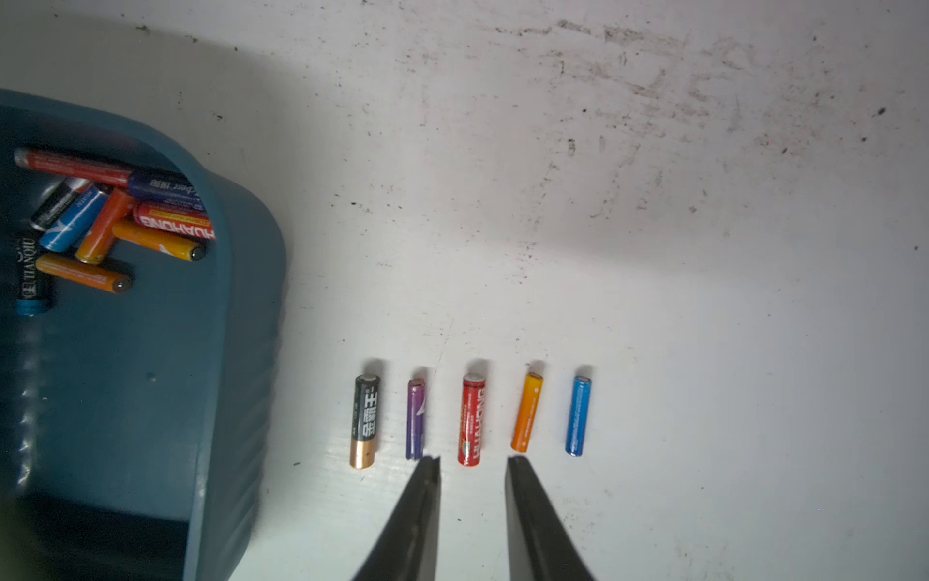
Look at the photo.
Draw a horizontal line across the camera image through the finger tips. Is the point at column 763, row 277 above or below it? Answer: above
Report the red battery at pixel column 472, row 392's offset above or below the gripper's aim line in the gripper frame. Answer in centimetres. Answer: down by 4.2 centimetres
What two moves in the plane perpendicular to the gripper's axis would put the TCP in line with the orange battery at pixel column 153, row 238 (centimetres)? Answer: left by 16.7 centimetres / up by 3.3 centimetres
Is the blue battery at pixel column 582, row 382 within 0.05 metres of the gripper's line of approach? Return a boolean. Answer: false
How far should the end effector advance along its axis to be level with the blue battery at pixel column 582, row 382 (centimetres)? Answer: ~8.5 centimetres
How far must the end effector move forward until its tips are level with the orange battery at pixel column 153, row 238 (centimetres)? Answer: ~10.2 centimetres
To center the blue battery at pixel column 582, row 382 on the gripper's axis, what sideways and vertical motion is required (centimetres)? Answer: right by 6.7 centimetres / down by 4.1 centimetres
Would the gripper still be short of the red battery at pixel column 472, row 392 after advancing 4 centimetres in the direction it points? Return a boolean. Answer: true
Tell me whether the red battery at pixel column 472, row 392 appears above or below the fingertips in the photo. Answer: above
